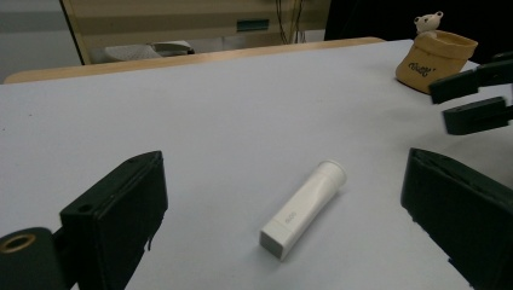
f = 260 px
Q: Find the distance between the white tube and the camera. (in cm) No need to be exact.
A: 17 centimetres
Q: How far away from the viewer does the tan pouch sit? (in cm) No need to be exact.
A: 36 centimetres
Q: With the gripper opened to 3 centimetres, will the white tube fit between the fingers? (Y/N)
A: Y
